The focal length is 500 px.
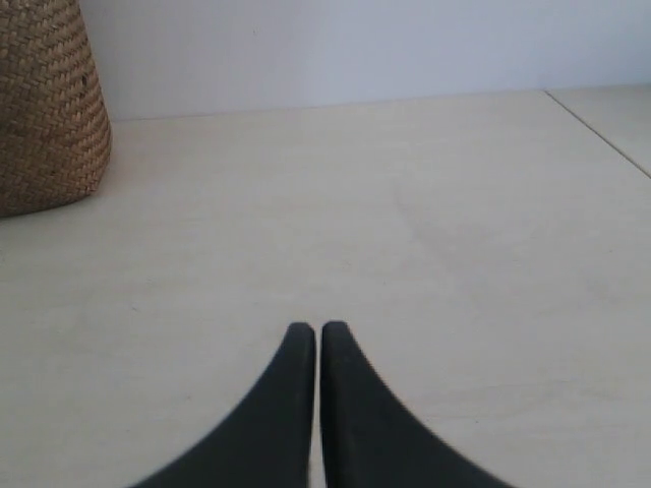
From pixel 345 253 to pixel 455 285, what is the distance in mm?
91

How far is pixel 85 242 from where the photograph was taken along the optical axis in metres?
0.440

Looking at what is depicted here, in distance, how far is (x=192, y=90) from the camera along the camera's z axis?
63.4 centimetres

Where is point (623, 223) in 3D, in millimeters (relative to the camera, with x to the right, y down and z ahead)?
(253, 3, 427)

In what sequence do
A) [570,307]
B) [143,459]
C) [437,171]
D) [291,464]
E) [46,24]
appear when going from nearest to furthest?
[291,464] < [143,459] < [570,307] < [46,24] < [437,171]

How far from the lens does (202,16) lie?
0.581m

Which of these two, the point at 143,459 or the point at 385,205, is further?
the point at 385,205

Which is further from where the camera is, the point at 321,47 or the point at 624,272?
the point at 321,47

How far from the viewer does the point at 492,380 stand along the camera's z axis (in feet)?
1.010

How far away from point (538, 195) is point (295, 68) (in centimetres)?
32.8

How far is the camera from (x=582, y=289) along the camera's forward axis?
14.46 inches

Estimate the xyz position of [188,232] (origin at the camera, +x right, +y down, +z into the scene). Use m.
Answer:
(-0.120, 0.011, 0.446)

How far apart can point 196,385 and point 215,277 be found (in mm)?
101

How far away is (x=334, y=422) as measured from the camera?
0.258ft

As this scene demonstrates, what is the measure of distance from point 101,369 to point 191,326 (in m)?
0.062

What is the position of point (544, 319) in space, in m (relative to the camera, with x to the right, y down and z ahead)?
(0.151, 0.068, 0.345)

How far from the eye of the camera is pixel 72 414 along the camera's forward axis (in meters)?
0.302

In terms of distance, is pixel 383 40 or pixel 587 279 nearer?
pixel 587 279

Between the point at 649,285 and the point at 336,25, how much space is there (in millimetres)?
423

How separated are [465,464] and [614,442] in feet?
0.873

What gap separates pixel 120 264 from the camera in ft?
1.357

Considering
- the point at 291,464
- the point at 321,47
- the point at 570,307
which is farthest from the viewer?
the point at 321,47

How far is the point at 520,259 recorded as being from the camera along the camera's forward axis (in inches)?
15.60
